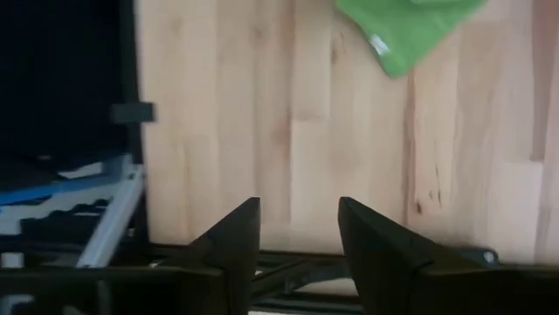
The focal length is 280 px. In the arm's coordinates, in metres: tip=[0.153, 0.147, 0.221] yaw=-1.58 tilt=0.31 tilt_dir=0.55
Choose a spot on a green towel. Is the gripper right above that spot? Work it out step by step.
Green towel: pixel (404, 25)
Going straight down, the gripper lands at: (319, 154)
Gap right in the picture: about 0.094 m
Gap up in the picture: about 0.147 m
Picture right, in the arm's axes = (cos(yaw), sin(yaw)) = (cos(-1.58), sin(-1.58)) = (-0.009, -1.000)
Picture up, in the arm's axes = (-sin(yaw), cos(yaw)) = (1.000, -0.009)
Move = gap right * picture right + gap up * picture up = 0.094 * (-0.009, -1.000) + 0.147 * (1.000, -0.009) = (0.146, -0.095) m
Goal = tip + move = (0.153, 0.147) + (0.146, -0.095) = (0.299, 0.052) m
Distance to move = sqrt(0.146^2 + (-0.095)^2) = 0.174 m
Lined up (within 0.02 m)? 0.174 >= 0.02, so no
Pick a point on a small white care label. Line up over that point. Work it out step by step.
Small white care label: pixel (379, 45)
Going straight down, the gripper lands at: (319, 154)
Gap right in the picture: about 0.067 m
Gap up in the picture: about 0.128 m
Picture right, in the arm's axes = (cos(yaw), sin(yaw)) = (cos(-1.58), sin(-1.58)) = (-0.009, -1.000)
Picture up, in the arm's axes = (-sin(yaw), cos(yaw)) = (1.000, -0.009)
Move = gap right * picture right + gap up * picture up = 0.067 * (-0.009, -1.000) + 0.128 * (1.000, -0.009) = (0.127, -0.068) m
Goal = tip + move = (0.153, 0.147) + (0.127, -0.068) = (0.280, 0.079) m
Distance to move = sqrt(0.127^2 + (-0.068)^2) = 0.144 m
Already lined up (within 0.02 m)? 0.144 >= 0.02, so no
